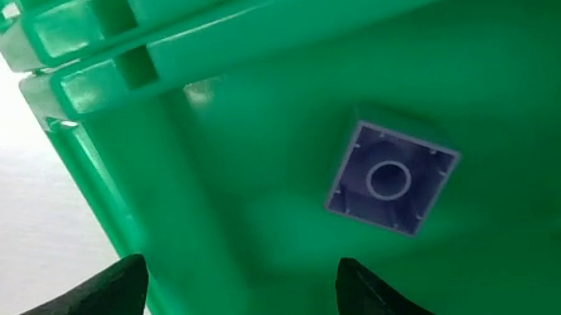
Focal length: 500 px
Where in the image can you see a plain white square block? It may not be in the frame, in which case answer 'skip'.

skip

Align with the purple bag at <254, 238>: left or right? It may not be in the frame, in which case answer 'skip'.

skip

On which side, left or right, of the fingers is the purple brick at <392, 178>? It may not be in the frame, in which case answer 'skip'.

From what I can see, right.

